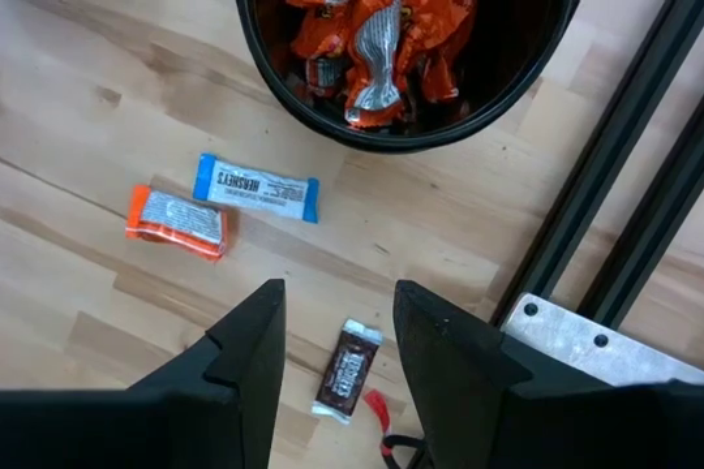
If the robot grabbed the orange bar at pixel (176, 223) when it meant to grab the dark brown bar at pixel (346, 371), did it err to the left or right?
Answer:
Left.
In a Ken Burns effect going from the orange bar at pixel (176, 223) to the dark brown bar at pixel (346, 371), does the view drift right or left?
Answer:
Right.
